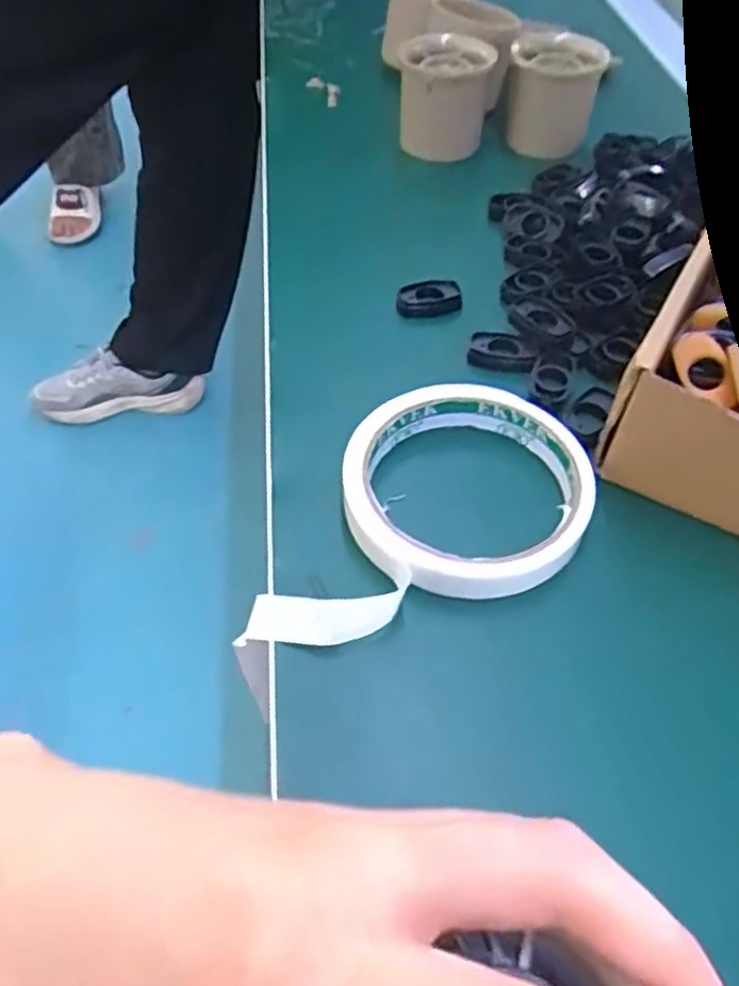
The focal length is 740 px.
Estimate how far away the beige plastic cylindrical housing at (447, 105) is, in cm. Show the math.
Opposite edges: (447, 32), (447, 163)
Physical size ≈ 8.0 cm
Apparent size = 163 − 32 = 131 px
Depth = focal length × physical size / apparent size = 740 × 8.0 / 131 = 45.2 cm
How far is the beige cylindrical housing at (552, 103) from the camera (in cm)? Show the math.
Opposite edges: (558, 31), (558, 160)
Physical size ≈ 7.9 cm
Apparent size = 160 − 31 = 129 px
Depth = focal length × physical size / apparent size = 740 × 7.9 / 129 = 45.3 cm
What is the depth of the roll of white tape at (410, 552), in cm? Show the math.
Opposite edges: (254, 600), (595, 502)
Physical size ≈ 12.9 cm
Apparent size = √((595 − 254)² + (600 − 502)²) = 355 px
Depth = focal length × physical size / apparent size = 740 × 12.9 / 355 = 26.9 cm
